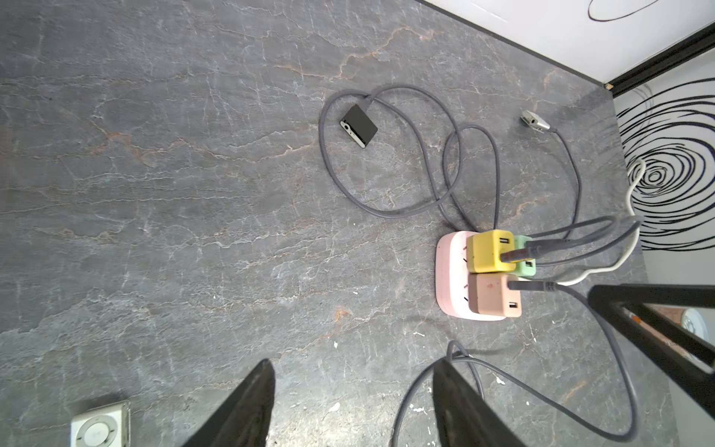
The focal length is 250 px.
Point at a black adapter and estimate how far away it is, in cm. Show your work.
Position in the image: (356, 123)
Opposite edges: (346, 113), (371, 138)
Size in pixels = √((371 - 346)² + (138 - 113)²) = 35 px
Physical size ≈ 4.0 cm
Distance from the camera = focal length · physical size / size in pixels = 250 · 4.0 / 35 = 28.6 cm
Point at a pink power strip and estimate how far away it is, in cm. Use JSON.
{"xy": [450, 261], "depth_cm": 29.3}
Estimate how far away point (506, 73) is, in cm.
43.8
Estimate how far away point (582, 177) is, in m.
0.47
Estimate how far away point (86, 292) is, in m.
0.20
